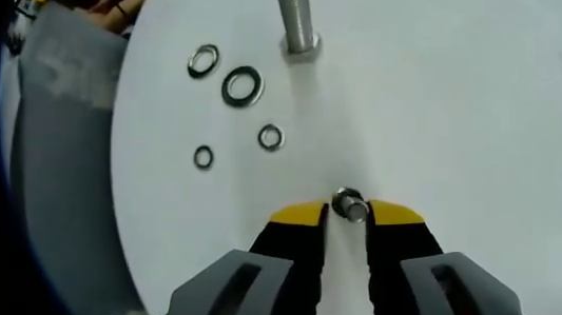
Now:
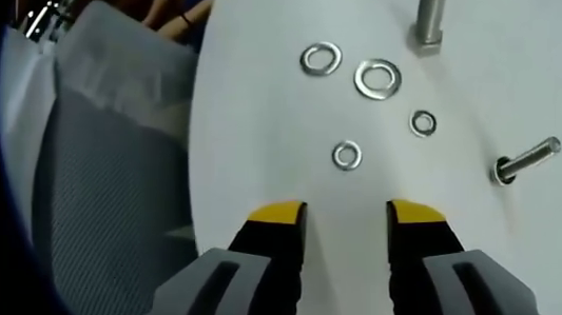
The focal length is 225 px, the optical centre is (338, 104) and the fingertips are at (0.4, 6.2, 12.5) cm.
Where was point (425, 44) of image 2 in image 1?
[294, 53]
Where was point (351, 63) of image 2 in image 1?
[225, 68]
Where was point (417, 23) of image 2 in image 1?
[287, 31]
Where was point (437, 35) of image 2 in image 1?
[306, 44]
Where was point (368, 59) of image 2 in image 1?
[240, 64]
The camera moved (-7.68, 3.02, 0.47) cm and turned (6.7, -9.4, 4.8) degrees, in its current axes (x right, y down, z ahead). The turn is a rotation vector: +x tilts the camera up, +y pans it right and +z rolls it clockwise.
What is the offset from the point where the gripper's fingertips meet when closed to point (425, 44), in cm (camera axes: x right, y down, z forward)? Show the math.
Match in image 1: (294, 53)
Lens distortion: too large to triangulate
Estimated depth ≈ 16.8 cm
Right of the camera ≈ 7.1 cm
Down from the camera ≈ -4.9 cm
From the fingertips = (right, down, depth) - fingertips = (7.1, -4.9, 16.8) - (0.4, 6.2, 12.5) = (6.7, -11.1, 4.3) cm
Between the fingers? no
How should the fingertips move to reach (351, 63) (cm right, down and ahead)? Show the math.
Match in image 1: (225, 68)
Lens distortion: too large to triangulate
Estimated depth ≈ 18.1 cm
Right of the camera = (x - centre x) * depth / focal length = (351 - 338) * 18.1 / 225 = 1.0 cm
Down from the camera = (y - centre y) * depth / focal length = (63 - 104) * 18.1 / 225 = -3.3 cm
From the fingertips = (right, down, depth) - fingertips = (1.0, -3.3, 18.1) - (0.4, 6.2, 12.5) = (0.6, -9.5, 5.6) cm
Between the fingers? no
